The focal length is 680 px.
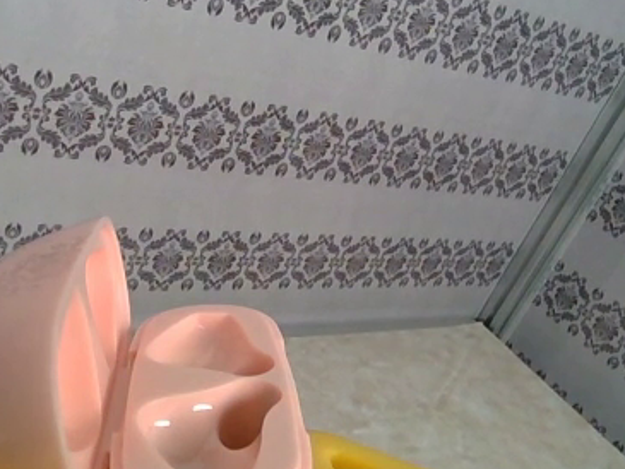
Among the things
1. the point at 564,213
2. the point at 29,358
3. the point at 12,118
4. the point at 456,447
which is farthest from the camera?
the point at 564,213

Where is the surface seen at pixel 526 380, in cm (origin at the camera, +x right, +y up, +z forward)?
(24.8, -17.2, 83.7)

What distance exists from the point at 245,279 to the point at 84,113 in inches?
10.38

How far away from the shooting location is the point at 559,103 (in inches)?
31.65

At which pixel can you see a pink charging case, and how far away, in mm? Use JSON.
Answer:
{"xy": [206, 463], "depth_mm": 79}

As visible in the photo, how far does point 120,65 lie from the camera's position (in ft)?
1.63

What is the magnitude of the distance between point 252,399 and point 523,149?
78.5 cm

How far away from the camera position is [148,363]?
84 millimetres

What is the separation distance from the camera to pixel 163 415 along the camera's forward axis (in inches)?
3.02

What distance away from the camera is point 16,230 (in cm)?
52.5

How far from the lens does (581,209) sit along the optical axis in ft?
2.92

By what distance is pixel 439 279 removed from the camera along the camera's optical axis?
87.9 centimetres

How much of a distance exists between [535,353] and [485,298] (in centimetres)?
9.3

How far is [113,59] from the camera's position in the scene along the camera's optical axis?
1.611 ft

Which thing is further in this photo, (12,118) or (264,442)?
(12,118)

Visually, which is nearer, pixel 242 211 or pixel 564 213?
pixel 242 211

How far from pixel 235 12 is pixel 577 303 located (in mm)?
599

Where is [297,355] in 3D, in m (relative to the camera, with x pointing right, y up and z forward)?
(-0.017, -0.124, 0.701)
